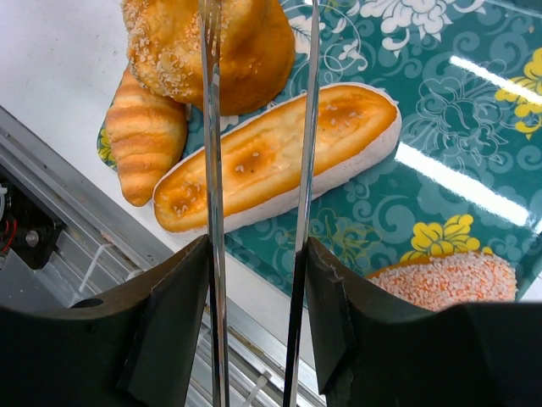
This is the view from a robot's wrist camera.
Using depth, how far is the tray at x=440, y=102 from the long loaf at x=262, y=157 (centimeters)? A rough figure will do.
13 centimeters
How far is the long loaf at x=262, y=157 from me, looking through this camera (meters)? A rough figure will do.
0.23 meters
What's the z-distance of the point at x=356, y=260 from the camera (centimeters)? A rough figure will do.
26 centimeters
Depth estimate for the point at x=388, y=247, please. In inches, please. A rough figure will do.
10 inches
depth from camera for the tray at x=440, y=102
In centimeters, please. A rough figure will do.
24 centimeters
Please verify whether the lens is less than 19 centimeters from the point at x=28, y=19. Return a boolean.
false
